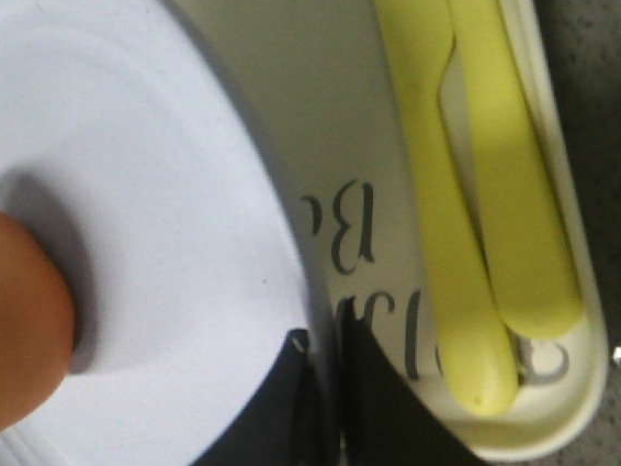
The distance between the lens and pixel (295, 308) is 13.2 cm.
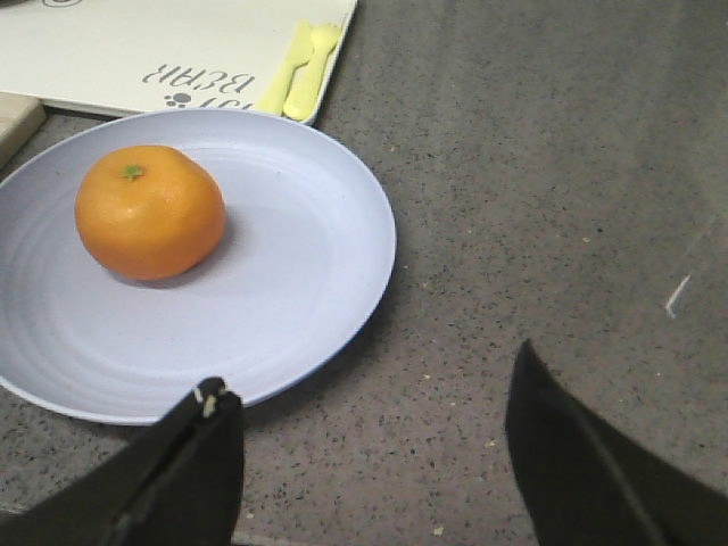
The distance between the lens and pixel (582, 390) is 28.7 cm.
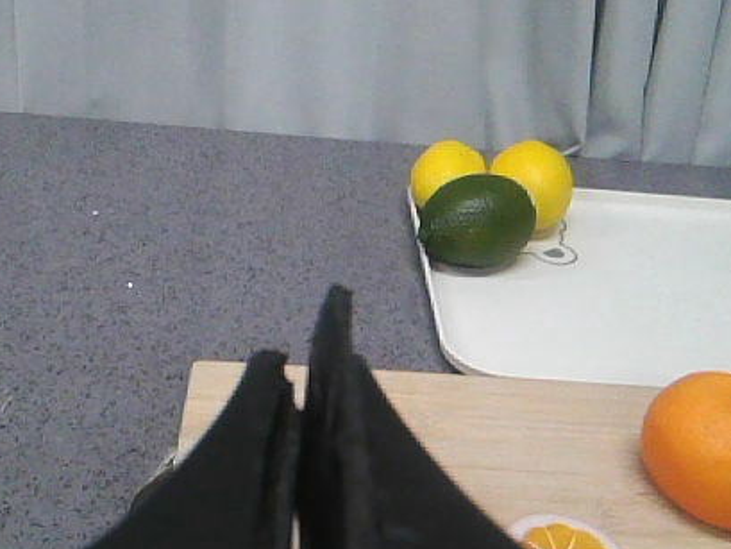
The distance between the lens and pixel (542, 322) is 58.2 cm.
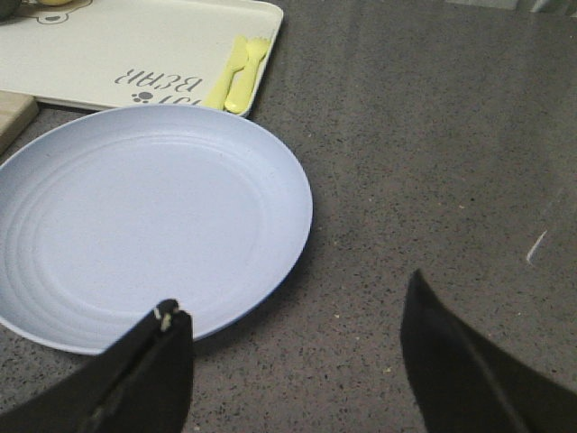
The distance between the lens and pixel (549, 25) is 61.6 cm.
